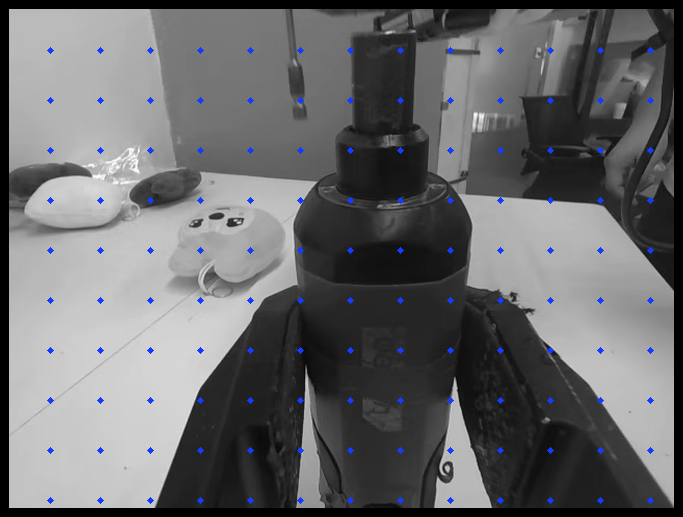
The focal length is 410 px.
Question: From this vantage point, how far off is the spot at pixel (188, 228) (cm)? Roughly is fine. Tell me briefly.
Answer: 34 cm from the camera.

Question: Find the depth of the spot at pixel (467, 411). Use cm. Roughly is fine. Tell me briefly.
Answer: Depth: 8 cm.

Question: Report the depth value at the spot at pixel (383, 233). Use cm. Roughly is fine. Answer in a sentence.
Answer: That's 7 cm.

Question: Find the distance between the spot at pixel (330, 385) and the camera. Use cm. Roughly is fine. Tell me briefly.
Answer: 8 cm, roughly.

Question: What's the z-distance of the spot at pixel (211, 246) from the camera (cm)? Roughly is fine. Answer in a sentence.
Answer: Its depth is about 33 cm.

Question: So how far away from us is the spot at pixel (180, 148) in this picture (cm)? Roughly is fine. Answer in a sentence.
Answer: That's 88 cm.

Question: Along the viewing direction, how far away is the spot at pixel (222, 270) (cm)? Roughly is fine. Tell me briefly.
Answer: Estimated at 32 cm.

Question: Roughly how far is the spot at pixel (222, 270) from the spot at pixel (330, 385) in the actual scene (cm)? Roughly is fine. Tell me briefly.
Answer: Around 25 cm.

